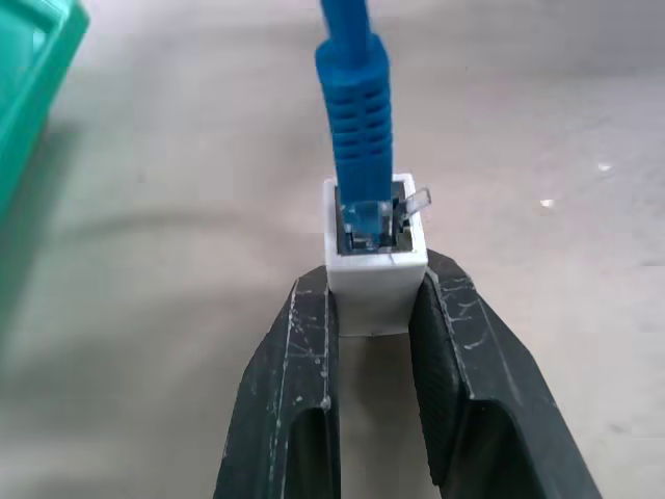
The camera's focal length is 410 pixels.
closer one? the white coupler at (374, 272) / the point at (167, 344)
the white coupler at (374, 272)
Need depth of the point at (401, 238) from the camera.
approx. 77 millimeters
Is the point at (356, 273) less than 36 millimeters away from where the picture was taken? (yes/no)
no
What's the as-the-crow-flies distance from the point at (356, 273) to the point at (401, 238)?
approx. 11 millimeters
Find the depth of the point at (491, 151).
approx. 127 millimeters
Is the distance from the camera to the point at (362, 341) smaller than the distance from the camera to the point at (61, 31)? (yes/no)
yes
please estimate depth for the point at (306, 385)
approx. 61 millimeters
